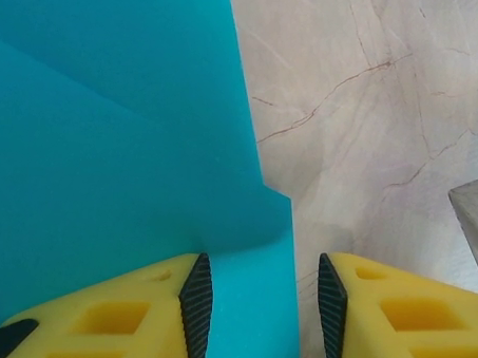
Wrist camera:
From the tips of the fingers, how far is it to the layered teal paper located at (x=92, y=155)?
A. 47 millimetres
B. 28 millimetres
A
